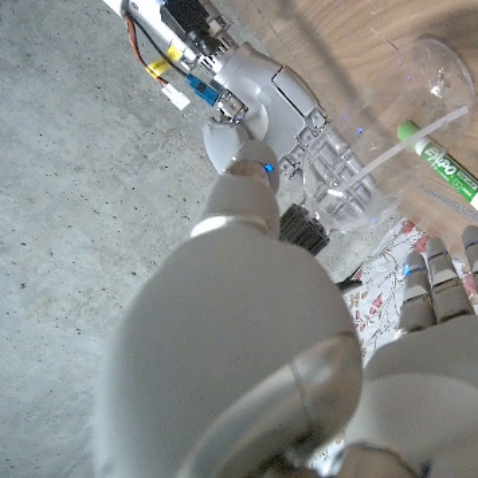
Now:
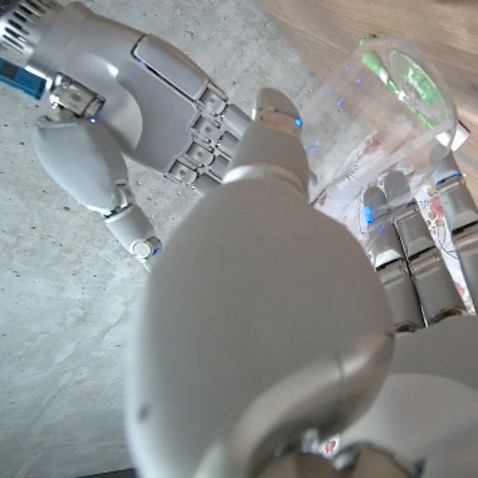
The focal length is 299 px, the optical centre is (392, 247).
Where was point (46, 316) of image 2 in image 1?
[91, 375]
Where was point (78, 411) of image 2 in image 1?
out of view
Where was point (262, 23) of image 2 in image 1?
hidden
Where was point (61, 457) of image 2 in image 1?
out of view
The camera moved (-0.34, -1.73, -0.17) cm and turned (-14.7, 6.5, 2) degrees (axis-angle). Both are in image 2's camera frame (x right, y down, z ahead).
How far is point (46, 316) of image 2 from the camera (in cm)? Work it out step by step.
Same point in image 1: (91, 375)
Lens distortion: small, but non-square pixels can throw off triangulation
Estimated depth ≈ 74.5 cm
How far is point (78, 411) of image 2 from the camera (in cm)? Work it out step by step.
Same point in image 1: out of view, so can't triangulate
Estimated depth ≈ 94.0 cm
